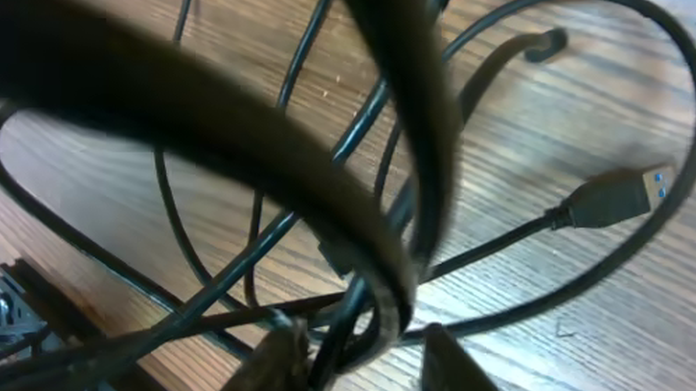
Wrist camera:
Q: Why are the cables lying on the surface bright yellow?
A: The cables are not yellow; they are black.
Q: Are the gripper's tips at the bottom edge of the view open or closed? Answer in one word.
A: Open
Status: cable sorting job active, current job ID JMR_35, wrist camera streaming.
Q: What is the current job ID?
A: JMR_35
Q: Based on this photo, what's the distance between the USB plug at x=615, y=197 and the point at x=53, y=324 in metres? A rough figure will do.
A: 0.44 metres
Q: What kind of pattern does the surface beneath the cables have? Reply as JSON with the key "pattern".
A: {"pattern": "wood grain"}
